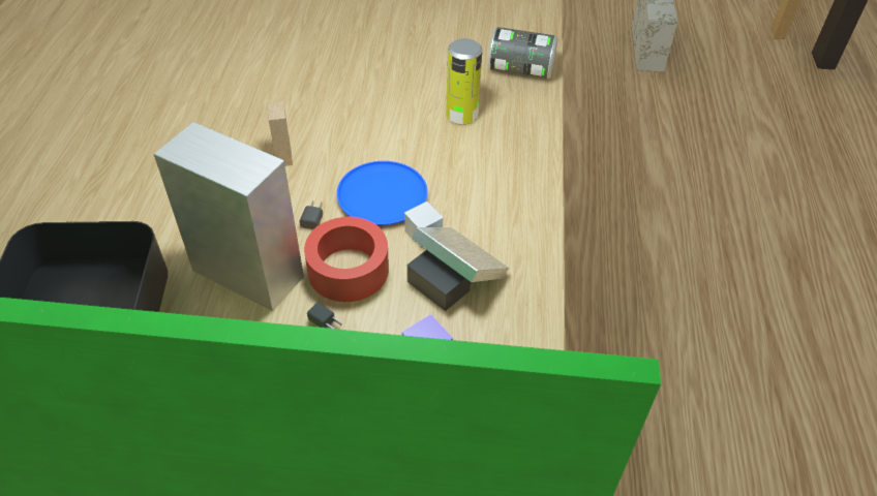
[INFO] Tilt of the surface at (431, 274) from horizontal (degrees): 1°
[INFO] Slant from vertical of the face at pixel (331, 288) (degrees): 0°
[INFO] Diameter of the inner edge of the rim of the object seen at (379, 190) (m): 0.129 metres
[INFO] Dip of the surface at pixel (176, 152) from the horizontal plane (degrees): 0°
